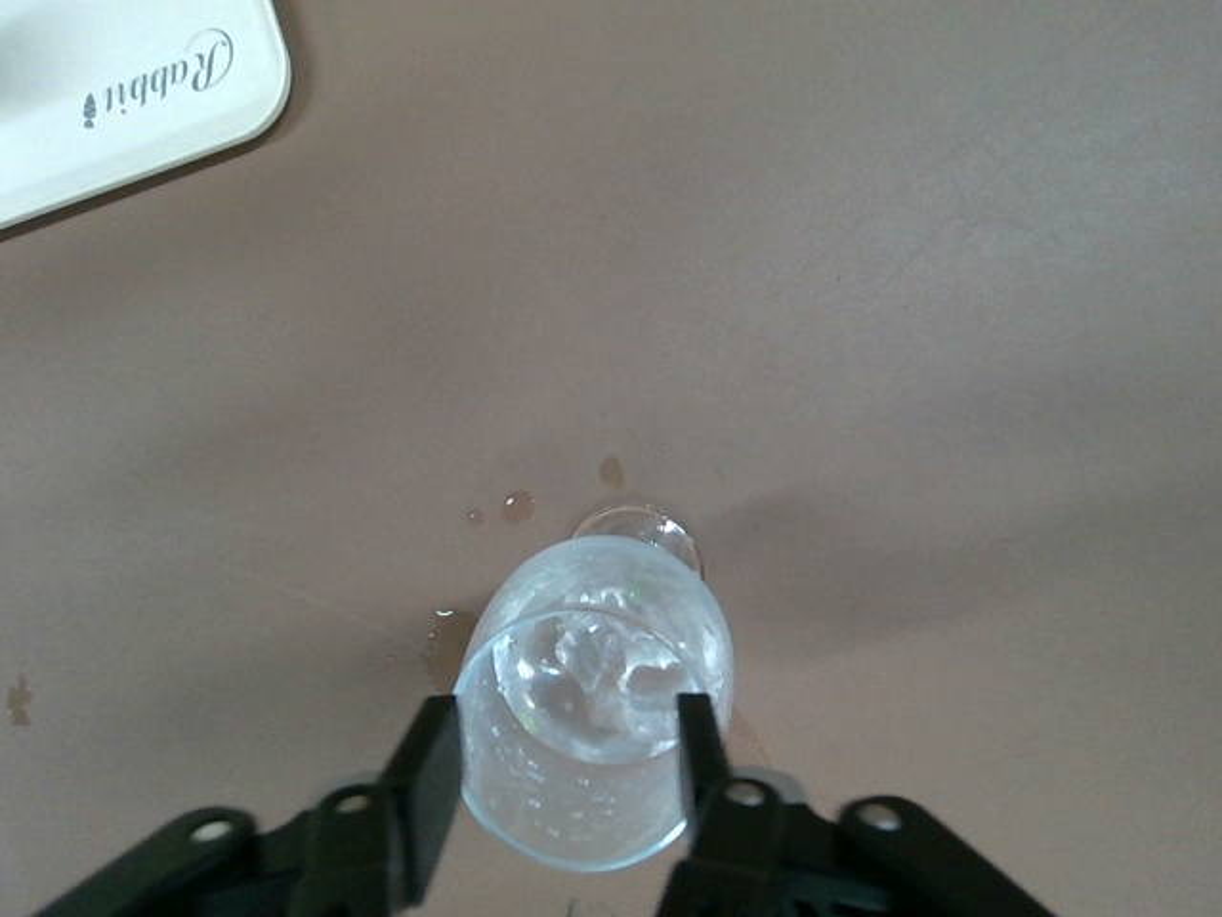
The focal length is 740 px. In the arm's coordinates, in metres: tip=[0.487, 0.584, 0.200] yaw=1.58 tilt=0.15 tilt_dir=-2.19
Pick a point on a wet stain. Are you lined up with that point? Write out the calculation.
Wet stain: pixel (451, 631)
Going straight down, the gripper lands at: (595, 665)
Error right in the image ≈ -0.096 m
Error up in the image ≈ -0.033 m (measured parallel to the ground, though from here the point appears above the landing spot)
Image right, in the arm's axes = (cos(yaw), sin(yaw)) = (cos(1.58), sin(1.58)) = (-0.009, 1.000)
Image up, in the arm's axes = (-sin(yaw), cos(yaw)) = (-1.000, -0.009)
Move = error right * image right + error up * image up = -0.096 * (-0.009, 1.000) + (-0.033) * (-1.000, -0.009) = (0.034, -0.096) m
New position = tip + move = (0.487, 0.584) + (0.034, -0.096) = (0.521, 0.488) m
Distance to move = sqrt(0.034^2 + (-0.096)^2) = 0.102 m
Lined up (within 0.02 m)? 0.102 >= 0.02, so no
